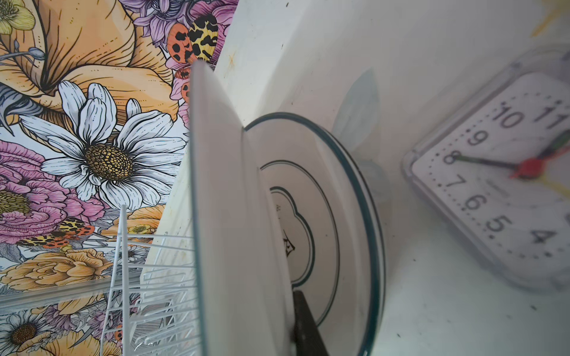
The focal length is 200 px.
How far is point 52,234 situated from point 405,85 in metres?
0.80

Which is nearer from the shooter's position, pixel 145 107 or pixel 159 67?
pixel 159 67

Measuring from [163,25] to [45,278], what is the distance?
0.85 meters

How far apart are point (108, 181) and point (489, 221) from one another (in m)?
0.61

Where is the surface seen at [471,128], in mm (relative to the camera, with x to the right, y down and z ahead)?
(79, -23, 82)

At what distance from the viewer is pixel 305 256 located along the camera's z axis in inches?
5.70

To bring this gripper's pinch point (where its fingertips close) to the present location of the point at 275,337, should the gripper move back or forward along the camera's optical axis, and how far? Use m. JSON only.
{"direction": "back", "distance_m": 0.021}

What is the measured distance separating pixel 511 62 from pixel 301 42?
15.0cm

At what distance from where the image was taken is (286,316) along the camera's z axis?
0.08 m

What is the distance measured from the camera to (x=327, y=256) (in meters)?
0.13

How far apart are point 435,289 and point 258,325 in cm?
9.5

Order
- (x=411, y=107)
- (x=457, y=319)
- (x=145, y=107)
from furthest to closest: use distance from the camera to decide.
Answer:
(x=145, y=107)
(x=411, y=107)
(x=457, y=319)

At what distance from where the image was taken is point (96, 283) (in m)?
0.78

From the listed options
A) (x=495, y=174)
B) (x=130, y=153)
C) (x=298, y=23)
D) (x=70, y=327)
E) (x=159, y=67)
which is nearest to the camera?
(x=495, y=174)

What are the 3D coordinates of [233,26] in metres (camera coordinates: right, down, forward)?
(-0.069, -0.228, 0.299)

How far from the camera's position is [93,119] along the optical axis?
0.36 m

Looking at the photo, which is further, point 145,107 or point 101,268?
point 101,268

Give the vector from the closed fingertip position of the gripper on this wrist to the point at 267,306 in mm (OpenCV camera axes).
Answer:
(-3, -8, -17)

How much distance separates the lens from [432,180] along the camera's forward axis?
0.290ft

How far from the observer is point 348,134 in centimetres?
14.7

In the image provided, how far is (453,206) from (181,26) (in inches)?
15.78

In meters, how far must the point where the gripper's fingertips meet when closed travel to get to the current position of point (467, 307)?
0.09

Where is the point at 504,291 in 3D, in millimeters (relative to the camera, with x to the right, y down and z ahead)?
(98, 41, 86)

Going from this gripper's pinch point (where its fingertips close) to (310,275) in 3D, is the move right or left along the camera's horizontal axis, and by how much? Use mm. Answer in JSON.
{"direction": "right", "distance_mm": 23}

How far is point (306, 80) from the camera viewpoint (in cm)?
18.1

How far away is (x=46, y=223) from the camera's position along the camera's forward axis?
488mm
